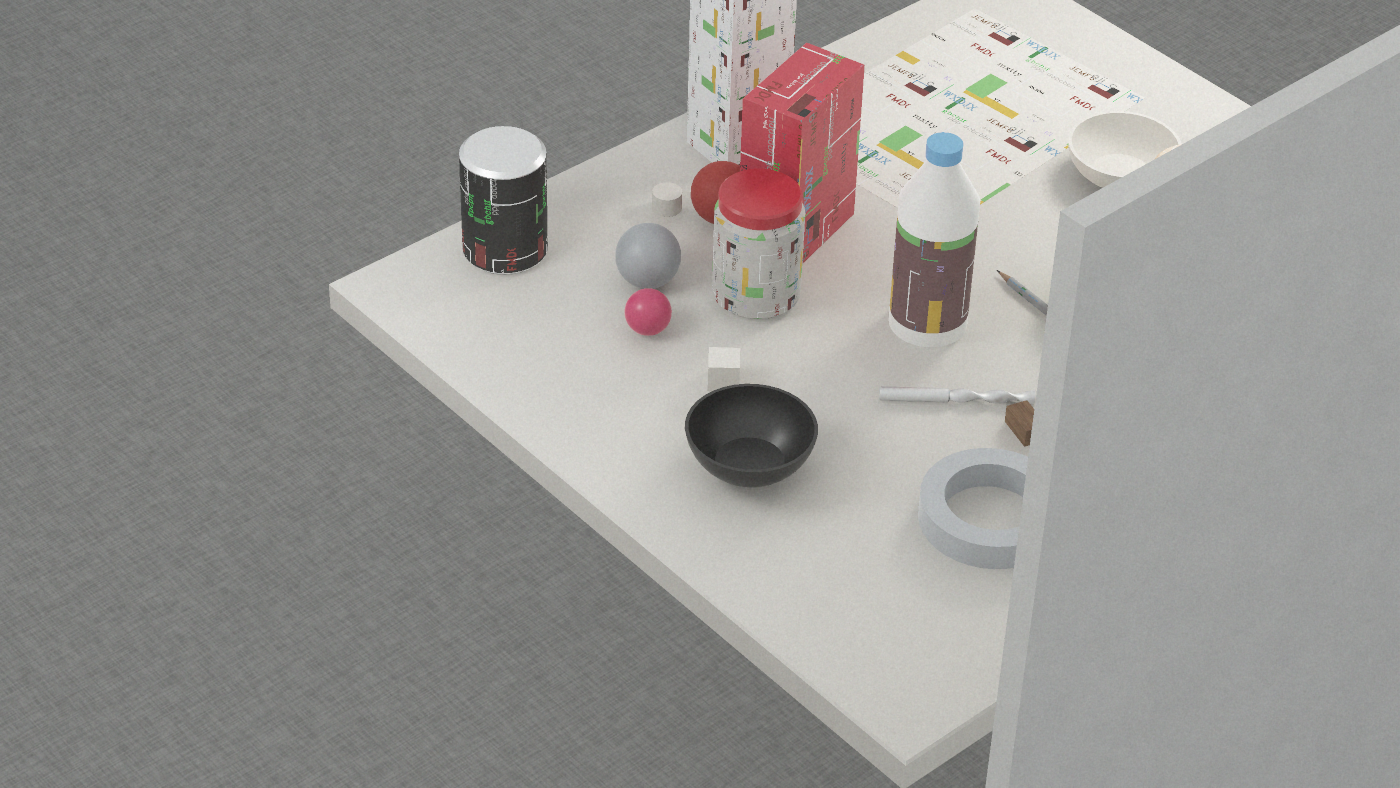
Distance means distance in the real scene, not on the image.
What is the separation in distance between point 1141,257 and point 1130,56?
3.594 feet

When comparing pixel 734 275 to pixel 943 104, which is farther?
pixel 943 104

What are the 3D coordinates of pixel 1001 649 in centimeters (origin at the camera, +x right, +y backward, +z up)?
(22.7, -219.3, -19.2)

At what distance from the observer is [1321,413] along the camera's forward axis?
201.7cm

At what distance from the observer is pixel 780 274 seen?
245.0 cm

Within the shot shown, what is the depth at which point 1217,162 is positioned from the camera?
1741 mm

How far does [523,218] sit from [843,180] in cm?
28.6

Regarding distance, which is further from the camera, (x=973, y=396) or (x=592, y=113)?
(x=592, y=113)

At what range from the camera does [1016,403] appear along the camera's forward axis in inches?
93.78

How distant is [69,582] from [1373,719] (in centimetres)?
140.8

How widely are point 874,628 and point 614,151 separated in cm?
64.0

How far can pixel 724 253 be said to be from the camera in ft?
8.026

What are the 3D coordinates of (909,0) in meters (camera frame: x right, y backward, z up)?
(0.285, -3.974, 0.536)

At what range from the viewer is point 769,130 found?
2.454m

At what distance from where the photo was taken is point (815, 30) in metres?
3.913

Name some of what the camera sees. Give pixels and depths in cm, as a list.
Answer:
- jar (758, 244): 242.3 cm

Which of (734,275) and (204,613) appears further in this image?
(204,613)

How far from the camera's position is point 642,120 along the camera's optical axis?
12.294 feet
